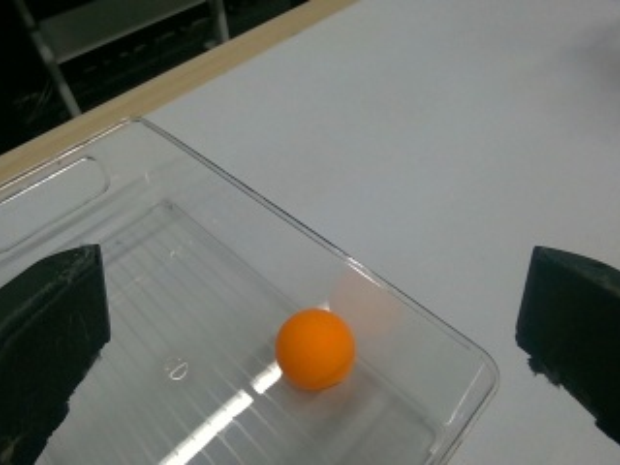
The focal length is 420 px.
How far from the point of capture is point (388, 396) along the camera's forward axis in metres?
0.23

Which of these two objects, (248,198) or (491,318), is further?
(491,318)

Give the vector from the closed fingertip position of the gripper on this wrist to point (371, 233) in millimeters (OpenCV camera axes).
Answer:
(43, -7, 191)

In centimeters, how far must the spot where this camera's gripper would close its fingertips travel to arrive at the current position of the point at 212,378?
15.1

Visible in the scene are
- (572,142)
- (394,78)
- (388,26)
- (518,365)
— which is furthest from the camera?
(388,26)

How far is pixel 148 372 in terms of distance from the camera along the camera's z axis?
0.24m

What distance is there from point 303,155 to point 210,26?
2.09m

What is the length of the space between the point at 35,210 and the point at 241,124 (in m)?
0.19

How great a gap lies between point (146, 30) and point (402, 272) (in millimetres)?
2182

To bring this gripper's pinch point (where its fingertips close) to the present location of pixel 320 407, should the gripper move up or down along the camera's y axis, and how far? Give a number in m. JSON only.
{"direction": "down", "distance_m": 0.085}

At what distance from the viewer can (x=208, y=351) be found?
244 millimetres

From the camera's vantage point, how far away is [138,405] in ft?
0.73

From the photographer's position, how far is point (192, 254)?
0.962ft

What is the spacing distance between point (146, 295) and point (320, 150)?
0.19 metres

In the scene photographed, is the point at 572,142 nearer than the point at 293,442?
No

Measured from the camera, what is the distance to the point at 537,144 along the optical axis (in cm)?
36.2

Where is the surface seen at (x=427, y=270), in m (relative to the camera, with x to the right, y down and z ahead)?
(0.076, 0.025, 0.282)

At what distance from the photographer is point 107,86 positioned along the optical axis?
1787mm

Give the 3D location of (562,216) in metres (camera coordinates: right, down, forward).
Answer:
(0.177, -0.012, 0.309)

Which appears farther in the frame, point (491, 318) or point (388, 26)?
point (388, 26)

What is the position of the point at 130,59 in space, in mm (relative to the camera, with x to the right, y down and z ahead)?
(-864, -836, 1953)

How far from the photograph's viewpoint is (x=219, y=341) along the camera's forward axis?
248 millimetres

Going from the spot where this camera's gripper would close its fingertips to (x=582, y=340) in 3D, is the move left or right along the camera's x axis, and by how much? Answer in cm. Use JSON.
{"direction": "right", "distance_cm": 4.8}

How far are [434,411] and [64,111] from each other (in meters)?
1.88

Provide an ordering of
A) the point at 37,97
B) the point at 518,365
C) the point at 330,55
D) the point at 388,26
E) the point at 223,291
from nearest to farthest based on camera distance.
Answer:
the point at 518,365 < the point at 223,291 < the point at 330,55 < the point at 388,26 < the point at 37,97

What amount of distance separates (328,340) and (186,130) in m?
0.28

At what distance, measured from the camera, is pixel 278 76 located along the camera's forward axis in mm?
460
